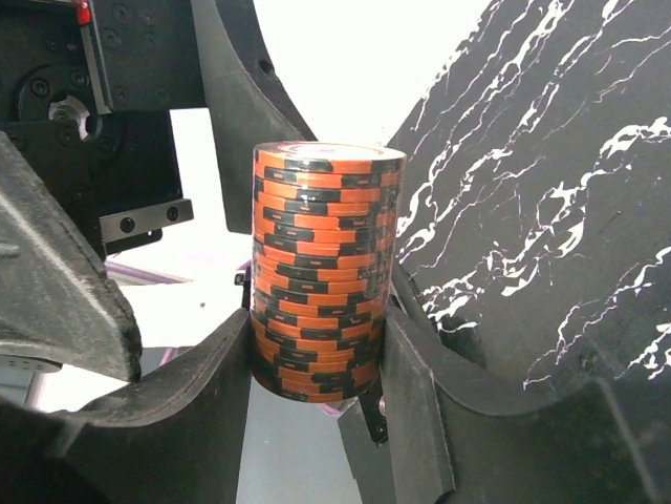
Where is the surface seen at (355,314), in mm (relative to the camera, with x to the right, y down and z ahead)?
(5, 16, 118)

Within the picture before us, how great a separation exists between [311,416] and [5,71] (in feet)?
1.502

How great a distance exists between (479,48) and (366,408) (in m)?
0.386

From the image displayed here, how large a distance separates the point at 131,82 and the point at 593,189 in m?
0.307

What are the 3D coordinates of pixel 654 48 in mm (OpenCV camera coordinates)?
(223, -142, 322)

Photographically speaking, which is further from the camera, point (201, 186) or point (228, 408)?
point (201, 186)

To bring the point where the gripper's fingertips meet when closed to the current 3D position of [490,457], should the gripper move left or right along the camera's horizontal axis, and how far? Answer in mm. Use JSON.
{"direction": "right", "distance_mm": 24}

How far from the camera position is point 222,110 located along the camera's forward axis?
6.74 inches

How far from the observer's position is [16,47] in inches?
5.31

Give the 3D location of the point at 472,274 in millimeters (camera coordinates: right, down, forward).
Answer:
(117, 19, 392)

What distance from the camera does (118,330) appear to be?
0.081 m

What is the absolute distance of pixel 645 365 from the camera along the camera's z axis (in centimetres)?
26.6

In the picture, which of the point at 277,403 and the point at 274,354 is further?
the point at 277,403

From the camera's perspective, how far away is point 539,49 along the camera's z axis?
40.9cm

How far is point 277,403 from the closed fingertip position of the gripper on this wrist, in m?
0.473

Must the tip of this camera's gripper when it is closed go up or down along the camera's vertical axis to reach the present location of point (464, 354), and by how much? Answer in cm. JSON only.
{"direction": "down", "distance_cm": 6.3}

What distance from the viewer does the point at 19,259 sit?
0.091 m

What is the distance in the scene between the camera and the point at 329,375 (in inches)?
4.72

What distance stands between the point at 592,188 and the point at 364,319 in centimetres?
27.9

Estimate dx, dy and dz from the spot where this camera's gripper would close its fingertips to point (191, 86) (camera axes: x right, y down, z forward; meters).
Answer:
(-0.049, -0.083, 0.023)

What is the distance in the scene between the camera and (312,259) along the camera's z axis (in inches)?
4.34

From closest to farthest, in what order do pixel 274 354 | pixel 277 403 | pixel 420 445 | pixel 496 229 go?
pixel 420 445
pixel 274 354
pixel 496 229
pixel 277 403

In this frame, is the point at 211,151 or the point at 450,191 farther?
the point at 211,151

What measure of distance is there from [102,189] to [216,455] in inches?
4.19

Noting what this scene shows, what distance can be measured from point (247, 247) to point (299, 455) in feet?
1.130

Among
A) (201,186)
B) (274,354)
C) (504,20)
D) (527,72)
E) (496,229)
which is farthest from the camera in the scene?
(201,186)

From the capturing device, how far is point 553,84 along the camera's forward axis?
384 millimetres
